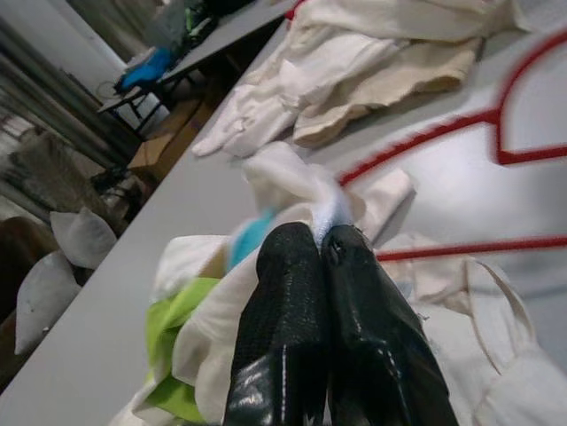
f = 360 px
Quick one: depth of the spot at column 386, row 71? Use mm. Roughly 467 mm.
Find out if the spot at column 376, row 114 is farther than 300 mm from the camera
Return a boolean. True
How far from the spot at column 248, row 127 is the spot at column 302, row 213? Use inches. Roughly 19.3 in.
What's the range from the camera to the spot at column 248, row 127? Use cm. Roughly 57.4 cm.
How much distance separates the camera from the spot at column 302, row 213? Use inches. Roughly 4.3 in.
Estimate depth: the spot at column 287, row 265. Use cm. Roughly 7.2 cm.
